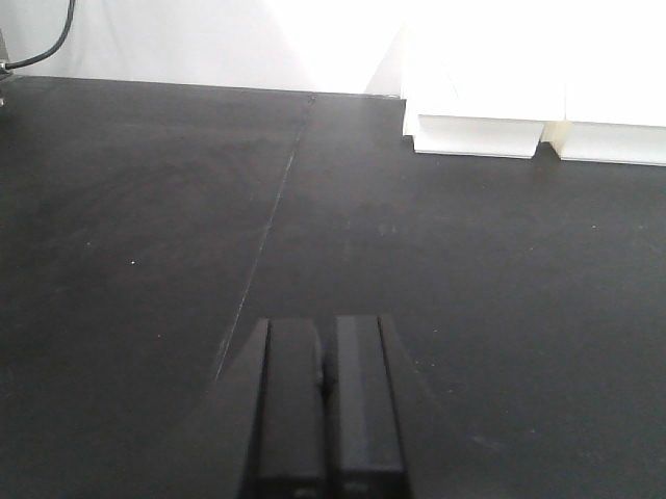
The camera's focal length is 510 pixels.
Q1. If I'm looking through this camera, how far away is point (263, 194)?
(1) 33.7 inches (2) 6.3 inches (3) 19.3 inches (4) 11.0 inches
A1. 3

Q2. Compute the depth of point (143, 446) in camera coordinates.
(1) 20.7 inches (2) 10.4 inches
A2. 2

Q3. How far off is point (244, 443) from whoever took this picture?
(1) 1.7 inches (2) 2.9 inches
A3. 2

